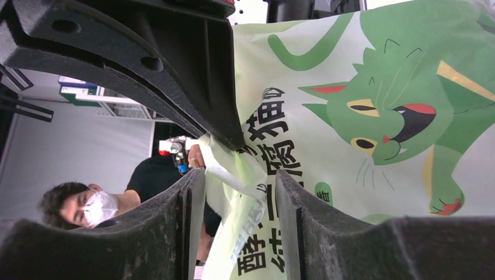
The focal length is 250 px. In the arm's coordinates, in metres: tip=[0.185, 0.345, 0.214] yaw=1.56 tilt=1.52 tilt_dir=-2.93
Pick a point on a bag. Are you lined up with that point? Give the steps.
Bag: at (366, 83)
Where the gripper would land if lowered vertically: (249, 174)
Offset right in the image: about 0.033 m
Offset up in the image: about 0.053 m
Image right, in the arm's axes = (cos(yaw), sin(yaw)) = (cos(1.56), sin(1.56)) = (0.011, 1.000)
Image up, in the arm's axes = (-sin(yaw), cos(yaw)) = (-1.000, 0.011)
Move = offset right * image right + offset up * image up = 0.033 * (0.011, 1.000) + 0.053 * (-1.000, 0.011) = (-0.053, 0.034) m
New position = tip + move = (0.185, 0.345) + (-0.053, 0.034) = (0.132, 0.379) m
Distance to move = sqrt((-0.053)^2 + 0.034^2) = 0.063 m
Lined up (within 0.02 m)? 0.063 >= 0.02, so no
